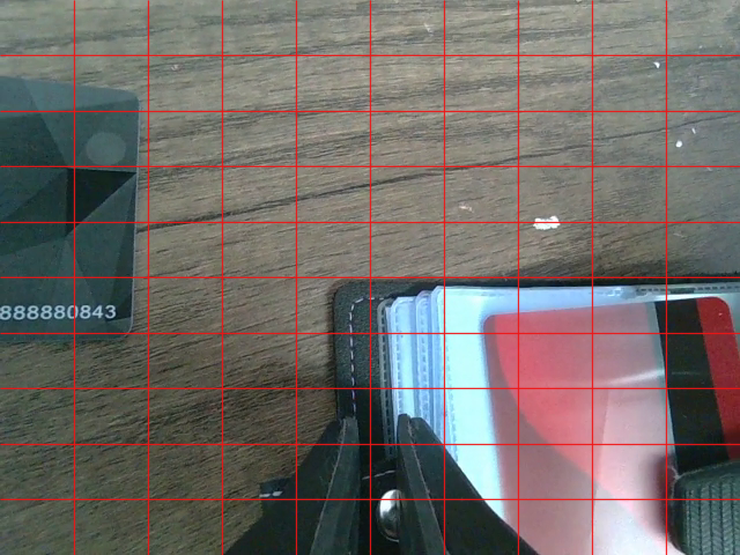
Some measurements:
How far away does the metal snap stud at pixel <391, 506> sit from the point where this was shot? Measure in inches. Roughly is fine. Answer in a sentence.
Looking through the camera, the metal snap stud at pixel <391, 506> is about 4 inches away.

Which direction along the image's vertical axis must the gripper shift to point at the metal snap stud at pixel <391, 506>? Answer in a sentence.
To be aimed dead at the metal snap stud at pixel <391, 506>, I should move in my camera view down.

